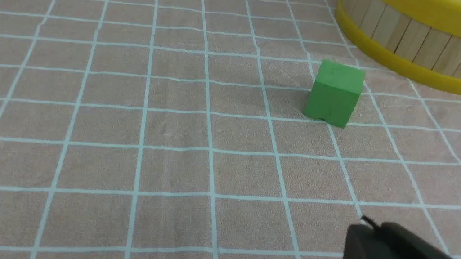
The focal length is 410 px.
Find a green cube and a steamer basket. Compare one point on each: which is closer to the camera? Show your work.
Green cube: pixel (337, 86), depth ≈ 30.5 cm
Steamer basket: pixel (422, 28), depth ≈ 35.9 cm
Compare the depths: 30.5 < 35.9
Closer: green cube
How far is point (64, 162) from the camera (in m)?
0.263
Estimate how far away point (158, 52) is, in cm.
36.1
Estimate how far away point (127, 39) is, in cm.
36.9
